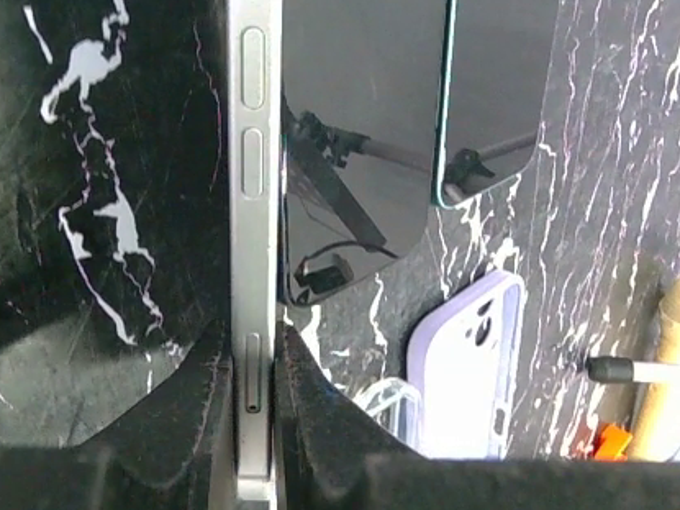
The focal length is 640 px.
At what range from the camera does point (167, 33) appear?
0.145 metres

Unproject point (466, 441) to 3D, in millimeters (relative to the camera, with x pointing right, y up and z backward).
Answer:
(65, -98, -345)

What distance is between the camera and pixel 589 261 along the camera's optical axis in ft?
1.313

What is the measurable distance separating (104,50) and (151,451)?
9.5cm

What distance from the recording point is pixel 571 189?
0.347 metres

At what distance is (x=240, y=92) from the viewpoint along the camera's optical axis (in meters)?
0.096

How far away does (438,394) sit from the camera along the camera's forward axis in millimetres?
302

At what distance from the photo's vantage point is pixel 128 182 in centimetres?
14.9

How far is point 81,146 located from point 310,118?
0.067 meters

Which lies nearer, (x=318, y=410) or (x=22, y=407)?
(x=318, y=410)

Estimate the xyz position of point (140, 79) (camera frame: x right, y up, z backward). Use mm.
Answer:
(-46, 40, -143)

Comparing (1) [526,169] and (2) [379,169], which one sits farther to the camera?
(1) [526,169]

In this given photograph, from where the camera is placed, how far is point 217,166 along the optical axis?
0.168m

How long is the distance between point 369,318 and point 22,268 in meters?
0.139

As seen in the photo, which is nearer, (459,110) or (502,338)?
(459,110)

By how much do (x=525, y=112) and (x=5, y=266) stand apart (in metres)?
0.208

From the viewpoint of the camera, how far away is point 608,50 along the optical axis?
0.326m

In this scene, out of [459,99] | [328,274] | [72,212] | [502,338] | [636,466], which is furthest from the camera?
[502,338]

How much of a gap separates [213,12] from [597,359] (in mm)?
391

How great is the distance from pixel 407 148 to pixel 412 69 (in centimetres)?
2.6

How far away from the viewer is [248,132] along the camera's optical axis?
0.099 m

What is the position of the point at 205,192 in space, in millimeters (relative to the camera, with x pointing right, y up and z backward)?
(-36, 17, -168)

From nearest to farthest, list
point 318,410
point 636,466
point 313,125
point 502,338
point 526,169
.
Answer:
point 636,466
point 318,410
point 313,125
point 526,169
point 502,338
